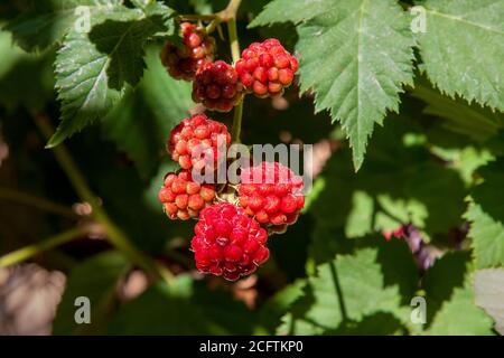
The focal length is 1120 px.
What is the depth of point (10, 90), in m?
0.389
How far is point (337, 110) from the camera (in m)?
0.290
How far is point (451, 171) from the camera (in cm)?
37.8
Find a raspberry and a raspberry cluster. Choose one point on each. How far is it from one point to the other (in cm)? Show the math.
Raspberry: at (229, 242), depth ~ 27.9 cm
Raspberry cluster: at (201, 148), depth ~ 28.2 cm
Difference across the image ~ 2.5 cm
Depth difference = 28.2 - 27.9 = 0.3 cm
Total distance = sqrt(difference across the image**2 + depth difference**2) = sqrt(2.5**2 + 0.3**2) = 2.5 cm
